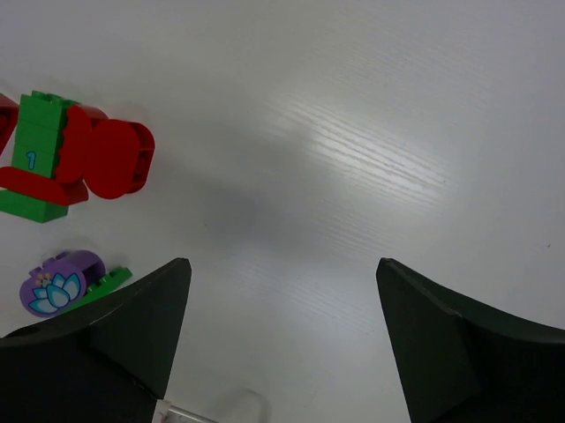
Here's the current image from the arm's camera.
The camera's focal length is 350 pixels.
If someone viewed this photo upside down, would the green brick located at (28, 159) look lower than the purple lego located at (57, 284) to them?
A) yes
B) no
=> A) yes
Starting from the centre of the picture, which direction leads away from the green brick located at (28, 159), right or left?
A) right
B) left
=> A) right
